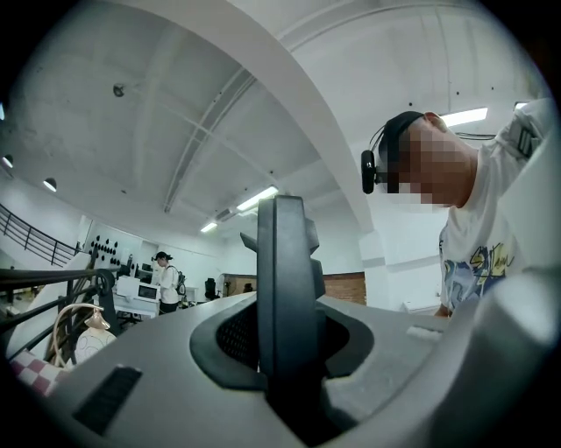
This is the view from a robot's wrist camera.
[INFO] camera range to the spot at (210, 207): 434 cm.
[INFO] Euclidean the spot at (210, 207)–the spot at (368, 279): 493 cm.
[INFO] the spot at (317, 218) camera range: 345 cm.
